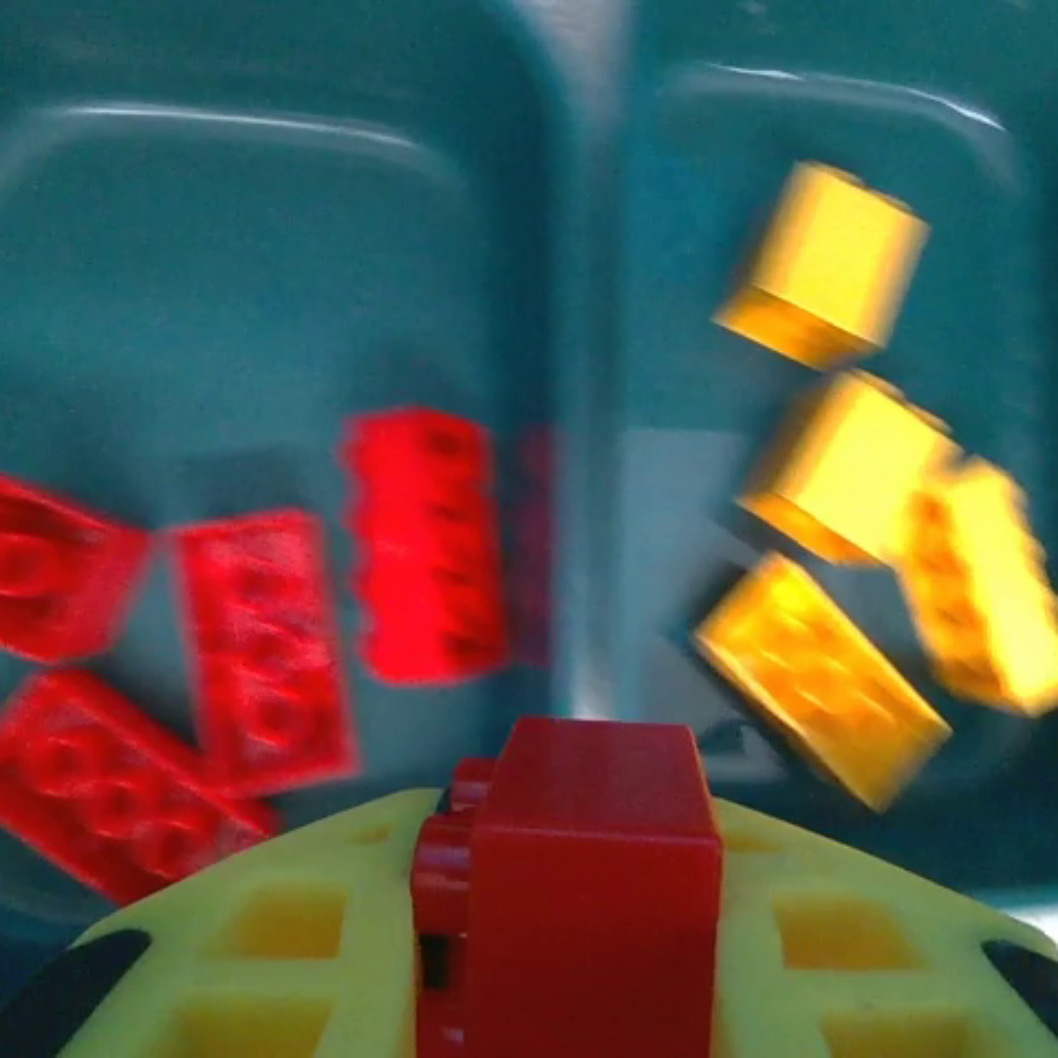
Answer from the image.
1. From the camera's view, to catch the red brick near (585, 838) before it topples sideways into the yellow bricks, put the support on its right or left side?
right
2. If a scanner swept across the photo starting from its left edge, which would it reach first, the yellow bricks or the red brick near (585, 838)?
the red brick
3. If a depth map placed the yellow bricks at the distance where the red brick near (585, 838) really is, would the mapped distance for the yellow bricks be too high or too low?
too low
